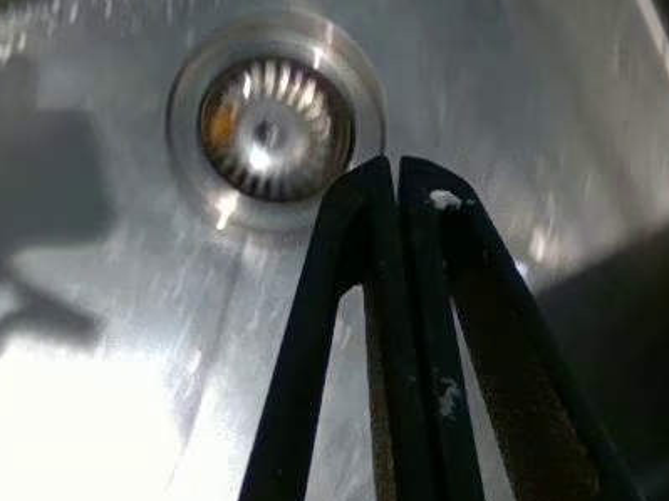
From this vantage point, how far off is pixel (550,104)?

60.9 centimeters

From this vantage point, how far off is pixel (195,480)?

56.0 centimeters

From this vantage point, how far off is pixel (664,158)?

62.3 centimeters

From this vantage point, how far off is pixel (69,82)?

55.3 centimeters

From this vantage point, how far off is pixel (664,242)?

62.6 centimeters

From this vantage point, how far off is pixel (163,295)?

57.1 centimeters

